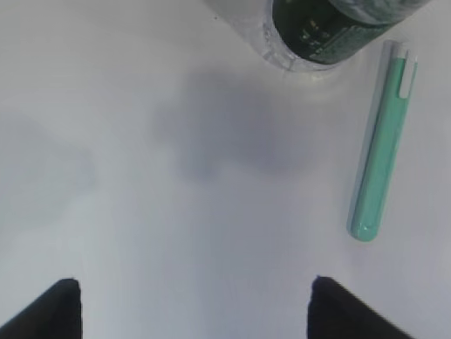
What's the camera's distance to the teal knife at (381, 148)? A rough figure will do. 27 centimetres
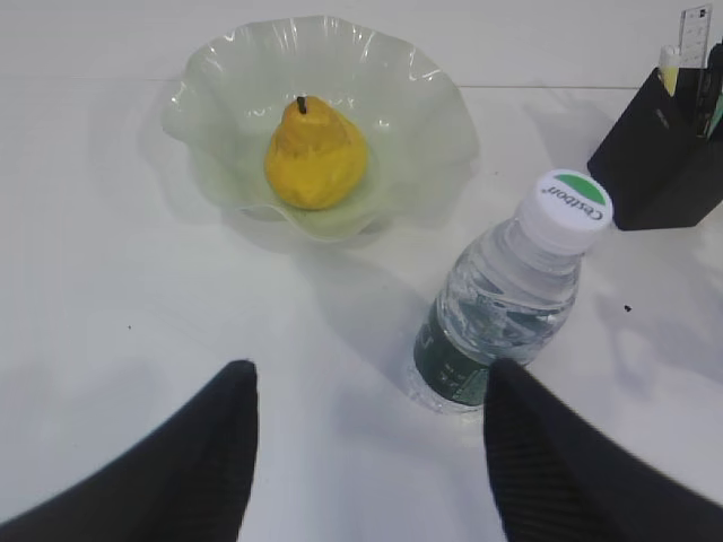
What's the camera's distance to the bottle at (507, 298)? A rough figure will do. 24 centimetres
